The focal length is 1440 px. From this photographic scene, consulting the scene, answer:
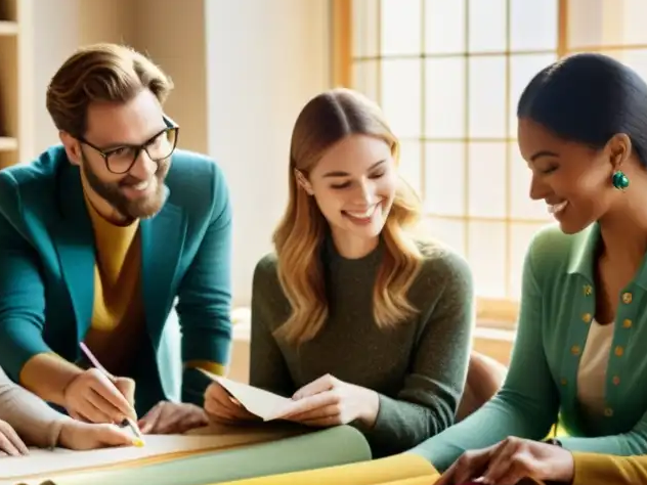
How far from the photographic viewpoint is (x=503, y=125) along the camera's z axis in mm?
4846

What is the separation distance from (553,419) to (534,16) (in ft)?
8.85

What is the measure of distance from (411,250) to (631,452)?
0.64 m

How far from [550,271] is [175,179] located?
90 cm

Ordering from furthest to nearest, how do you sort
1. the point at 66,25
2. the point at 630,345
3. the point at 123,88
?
the point at 66,25
the point at 123,88
the point at 630,345

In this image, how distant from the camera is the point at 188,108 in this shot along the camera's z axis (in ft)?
16.4

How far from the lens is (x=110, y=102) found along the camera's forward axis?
2659mm

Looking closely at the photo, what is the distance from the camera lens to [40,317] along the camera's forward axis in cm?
272

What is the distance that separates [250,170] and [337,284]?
8.54 ft

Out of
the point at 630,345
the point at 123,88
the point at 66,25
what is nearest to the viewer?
the point at 630,345

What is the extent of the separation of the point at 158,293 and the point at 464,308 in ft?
2.26

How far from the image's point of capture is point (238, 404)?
2177 mm

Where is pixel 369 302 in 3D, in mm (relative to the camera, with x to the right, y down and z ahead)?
(77, 101, 2423)

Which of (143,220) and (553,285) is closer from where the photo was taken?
(553,285)

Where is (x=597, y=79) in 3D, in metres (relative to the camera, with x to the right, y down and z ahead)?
(0.39, -0.23, 2.04)

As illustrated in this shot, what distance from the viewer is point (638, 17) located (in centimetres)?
446

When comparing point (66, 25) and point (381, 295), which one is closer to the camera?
point (381, 295)

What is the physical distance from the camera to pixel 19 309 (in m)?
2.69

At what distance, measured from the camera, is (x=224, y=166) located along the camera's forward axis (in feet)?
16.3

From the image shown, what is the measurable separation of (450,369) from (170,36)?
297 cm

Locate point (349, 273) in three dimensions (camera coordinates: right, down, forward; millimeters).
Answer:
(45, 54, 2460)

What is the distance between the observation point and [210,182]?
2864mm

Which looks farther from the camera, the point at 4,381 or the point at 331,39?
the point at 331,39
